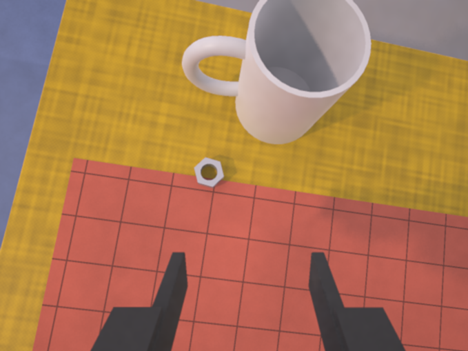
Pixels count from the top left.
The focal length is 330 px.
L/R offset from the fingertips to the mug at <292, 56> = 3.3 centimeters right
left or right from the gripper to point <356, 225> = right
wrist-cam gripper alignment to the nut at <205, 164> = 3.1 centimeters left, 1.2 centimeters up
